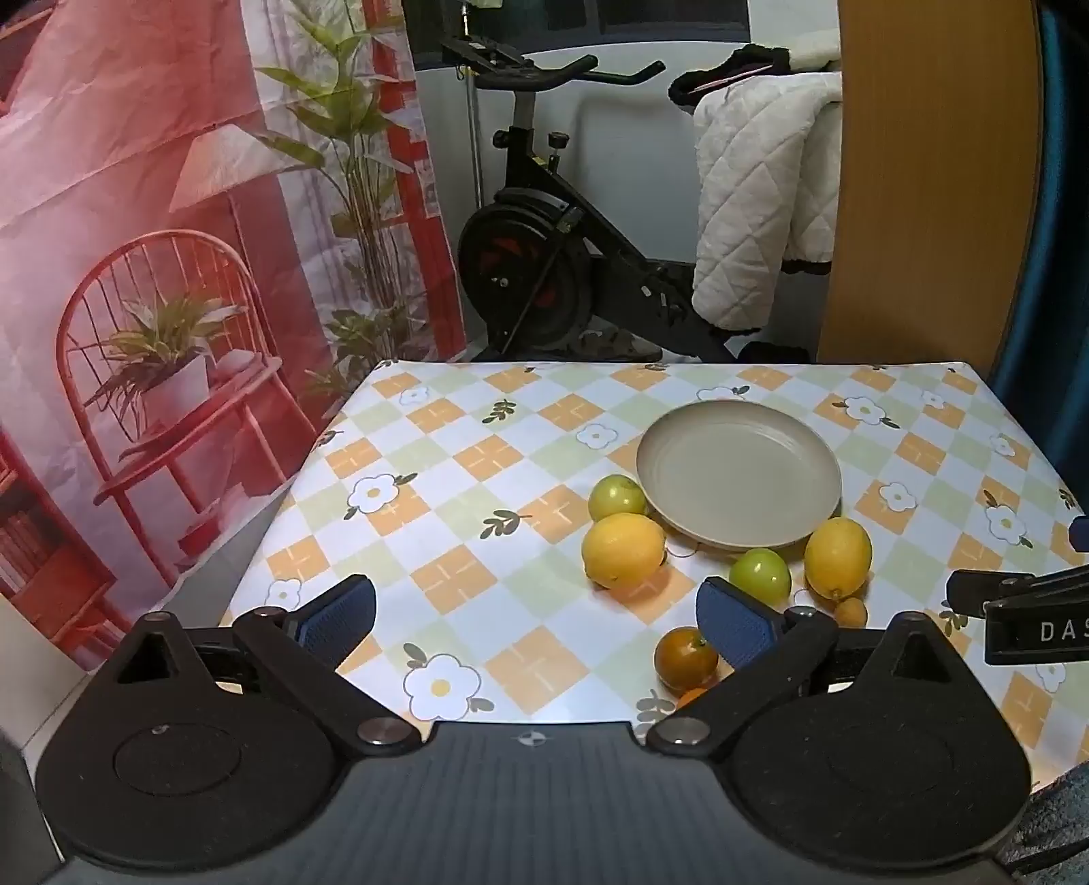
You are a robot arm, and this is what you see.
Which wording, closer to or farther from, turns 'the lemon at x=625, y=545 is ___ the lens than the exercise bike at x=542, y=262' into a correct statement?
Answer: closer to
Using a depth slice that isolates whichever of the lemon at x=625, y=545 and the exercise bike at x=542, y=262 is nearer, would the slice contain the exercise bike at x=542, y=262?
Answer: no
